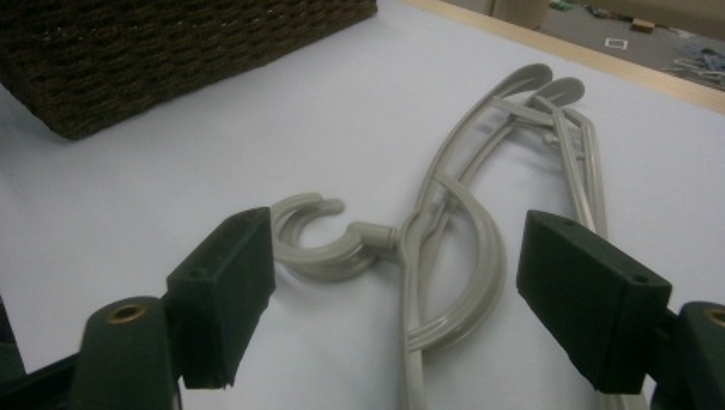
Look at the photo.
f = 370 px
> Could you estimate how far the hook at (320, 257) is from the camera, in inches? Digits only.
8
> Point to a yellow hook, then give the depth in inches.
Yellow hook not found.
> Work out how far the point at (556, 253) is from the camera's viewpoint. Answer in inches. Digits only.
3
